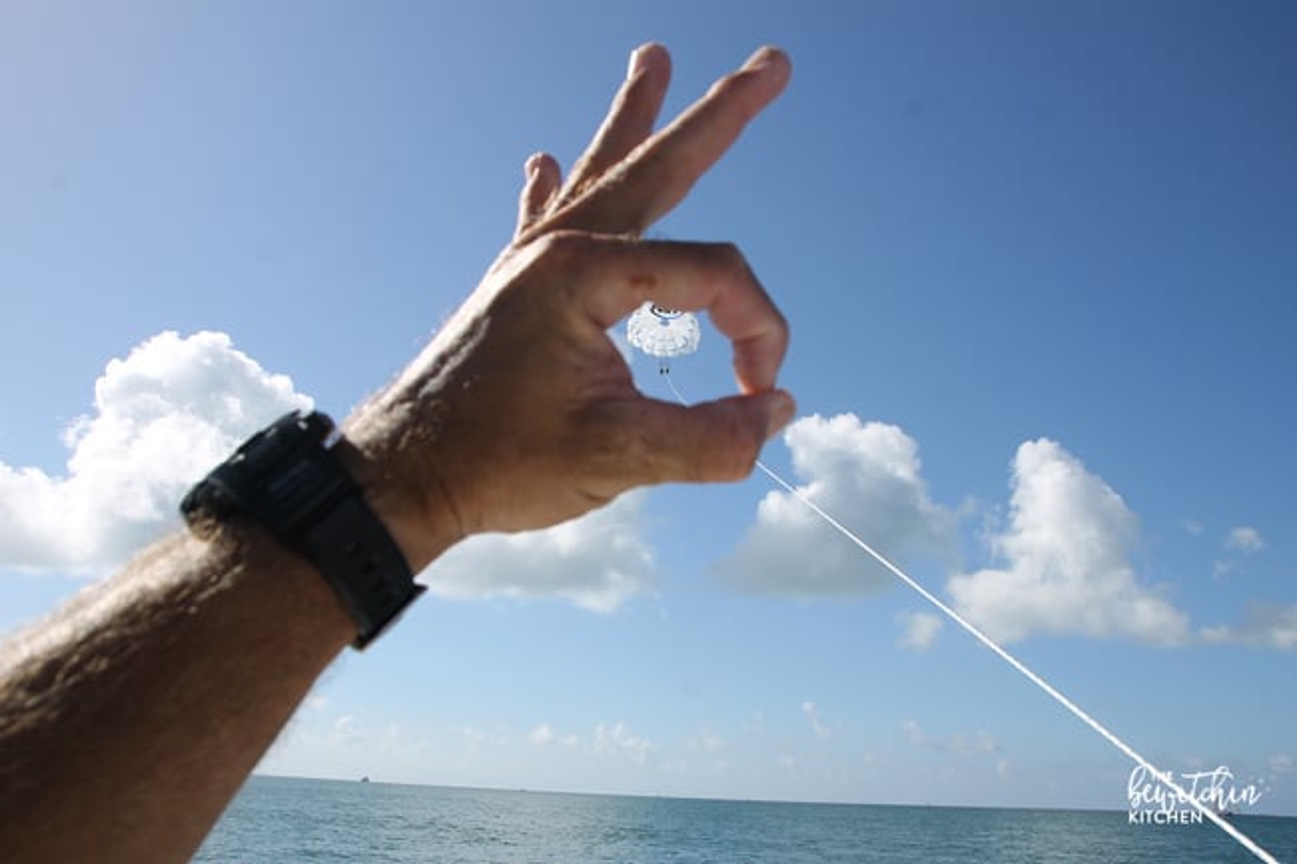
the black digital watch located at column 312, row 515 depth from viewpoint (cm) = 38.7
